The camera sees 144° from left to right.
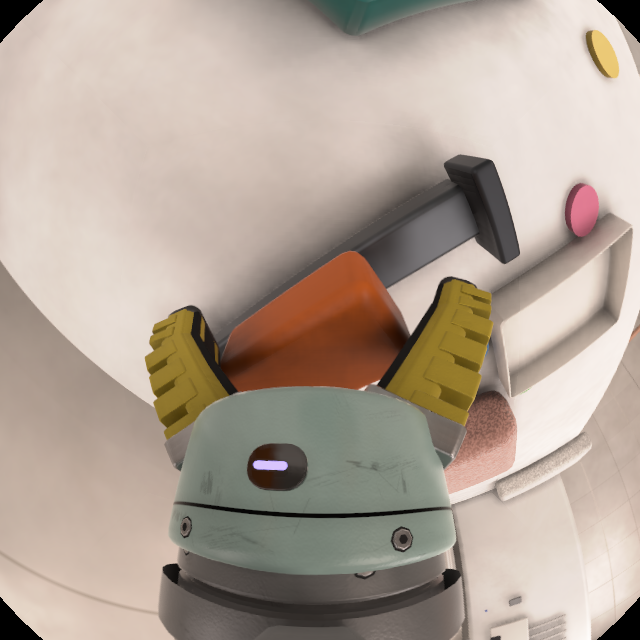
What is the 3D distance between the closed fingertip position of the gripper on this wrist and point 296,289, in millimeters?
16

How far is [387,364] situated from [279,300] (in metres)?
0.061

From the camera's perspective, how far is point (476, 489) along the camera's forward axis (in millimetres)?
771

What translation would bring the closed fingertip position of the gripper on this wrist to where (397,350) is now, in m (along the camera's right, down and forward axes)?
(0.035, 0.015, -0.012)

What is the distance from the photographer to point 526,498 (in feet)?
2.357

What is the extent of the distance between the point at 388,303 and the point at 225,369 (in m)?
0.083

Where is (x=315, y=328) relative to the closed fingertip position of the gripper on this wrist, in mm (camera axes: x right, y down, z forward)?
(0, 5, -20)

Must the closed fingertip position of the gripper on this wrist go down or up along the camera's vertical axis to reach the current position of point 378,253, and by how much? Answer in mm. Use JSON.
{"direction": "up", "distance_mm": 35}

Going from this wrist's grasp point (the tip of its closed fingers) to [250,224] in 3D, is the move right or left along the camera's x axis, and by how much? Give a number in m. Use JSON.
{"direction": "left", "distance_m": 0.044}

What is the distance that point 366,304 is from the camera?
9.2 cm

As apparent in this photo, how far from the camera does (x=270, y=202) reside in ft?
0.484

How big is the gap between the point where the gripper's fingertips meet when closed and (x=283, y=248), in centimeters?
7.2

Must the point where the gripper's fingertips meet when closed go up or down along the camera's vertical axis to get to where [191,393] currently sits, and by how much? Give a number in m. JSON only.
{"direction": "down", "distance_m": 0.024}

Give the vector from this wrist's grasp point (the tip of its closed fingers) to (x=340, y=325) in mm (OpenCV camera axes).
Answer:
(10, 4, -21)

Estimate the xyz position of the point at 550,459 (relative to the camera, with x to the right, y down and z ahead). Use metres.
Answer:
(0.911, 0.551, 0.602)

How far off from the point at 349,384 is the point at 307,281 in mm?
53

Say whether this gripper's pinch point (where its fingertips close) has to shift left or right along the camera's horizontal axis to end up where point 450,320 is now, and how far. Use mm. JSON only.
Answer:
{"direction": "right", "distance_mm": 46}

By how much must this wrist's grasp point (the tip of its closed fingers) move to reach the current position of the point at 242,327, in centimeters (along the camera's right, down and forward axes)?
(-4.1, 0.6, 1.7)

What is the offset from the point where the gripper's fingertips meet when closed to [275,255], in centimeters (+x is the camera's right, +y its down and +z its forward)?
(-2.9, -4.3, 5.2)

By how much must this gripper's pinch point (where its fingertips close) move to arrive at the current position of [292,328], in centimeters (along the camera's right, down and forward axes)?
(-0.9, 0.5, -1.6)
